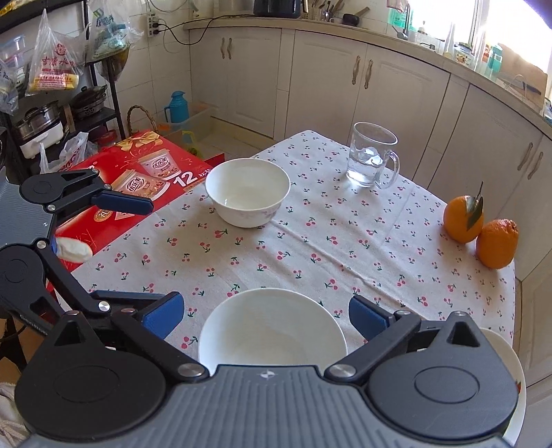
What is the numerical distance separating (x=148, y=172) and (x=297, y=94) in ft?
3.328

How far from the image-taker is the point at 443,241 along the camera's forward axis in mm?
358

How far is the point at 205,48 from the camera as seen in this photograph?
1310mm

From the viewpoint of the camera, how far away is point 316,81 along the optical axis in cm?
107.1

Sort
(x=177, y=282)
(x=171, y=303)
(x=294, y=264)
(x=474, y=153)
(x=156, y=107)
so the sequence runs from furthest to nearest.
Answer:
(x=156, y=107)
(x=474, y=153)
(x=294, y=264)
(x=177, y=282)
(x=171, y=303)

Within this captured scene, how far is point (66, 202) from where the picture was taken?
161 millimetres

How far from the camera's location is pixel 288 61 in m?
1.084

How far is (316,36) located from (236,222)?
1113mm

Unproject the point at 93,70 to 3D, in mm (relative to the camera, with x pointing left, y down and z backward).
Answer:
(978, -937, -965)

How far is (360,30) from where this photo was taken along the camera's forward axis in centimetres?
75.1

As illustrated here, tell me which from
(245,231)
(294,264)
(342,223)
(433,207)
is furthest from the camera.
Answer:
(433,207)

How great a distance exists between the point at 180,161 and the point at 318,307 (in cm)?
42.9

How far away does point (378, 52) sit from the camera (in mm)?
792

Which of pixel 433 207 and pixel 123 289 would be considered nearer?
pixel 123 289

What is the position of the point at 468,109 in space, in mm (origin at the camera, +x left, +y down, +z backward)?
(-795, -503, -687)

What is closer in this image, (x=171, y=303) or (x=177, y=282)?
(x=171, y=303)

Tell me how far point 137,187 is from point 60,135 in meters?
0.865

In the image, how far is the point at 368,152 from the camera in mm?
381

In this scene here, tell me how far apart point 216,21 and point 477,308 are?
172.3 centimetres

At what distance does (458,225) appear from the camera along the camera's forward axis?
1.095ft

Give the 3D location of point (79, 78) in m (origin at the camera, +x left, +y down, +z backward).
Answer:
(0.799, -0.674, -0.714)

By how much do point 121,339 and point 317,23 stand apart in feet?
4.180

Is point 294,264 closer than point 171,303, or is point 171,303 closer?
point 171,303
